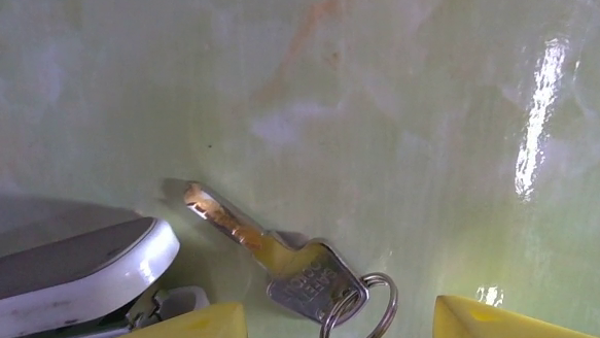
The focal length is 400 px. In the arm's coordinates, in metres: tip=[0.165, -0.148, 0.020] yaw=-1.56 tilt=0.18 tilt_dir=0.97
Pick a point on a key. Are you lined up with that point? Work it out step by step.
Key: at (273, 258)
Where the gripper would land: (345, 290)
Offset right in the picture ≈ -0.018 m
Offset up in the picture ≈ 0.009 m
Picture right, in the arm's axes = (cos(yaw), sin(yaw)) = (cos(-1.56), sin(-1.56)) = (0.011, -1.000)
Picture up, in the arm's axes = (-sin(yaw), cos(yaw)) = (1.000, 0.011)
Move = offset right × picture right + offset up × picture up = -0.018 × (0.011, -1.000) + 0.009 × (1.000, 0.011) = (0.009, 0.018) m
New position = tip + move = (0.165, -0.148) + (0.009, 0.018) = (0.174, -0.130) m
Distance to move = √(0.009² + 0.018²) = 0.02012 m
Lined up (within 0.02 m)? 0.02012 ≥ 0.02, so no
